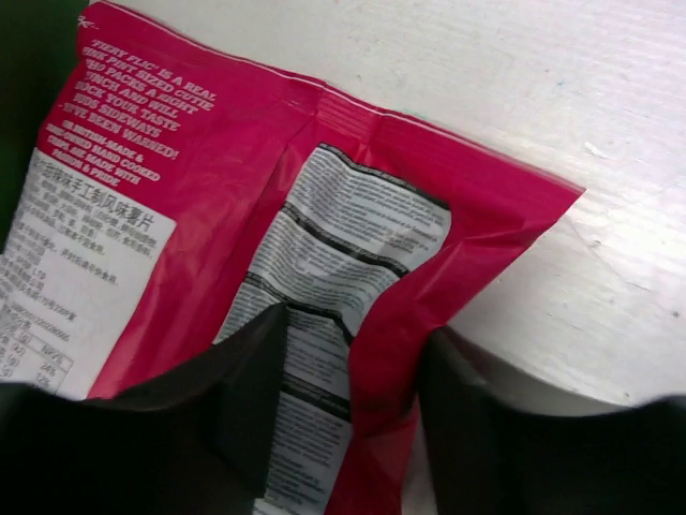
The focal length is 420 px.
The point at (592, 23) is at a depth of 13.1 centimetres.
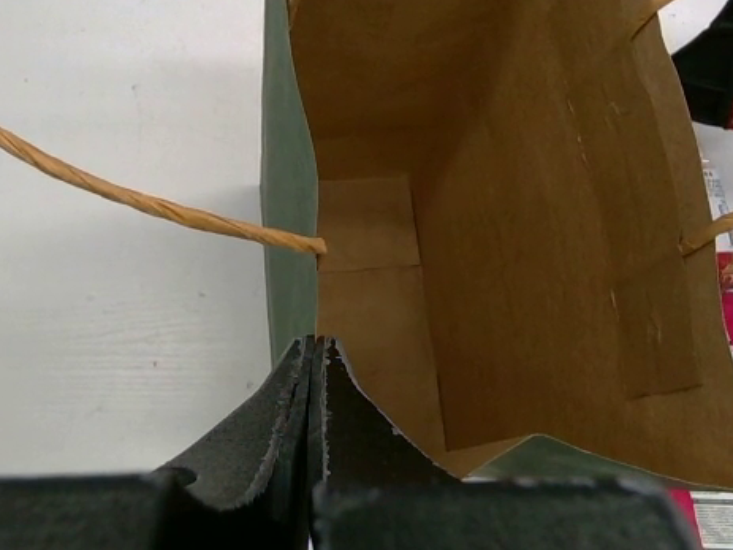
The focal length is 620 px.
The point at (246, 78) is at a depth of 46.2 centimetres.
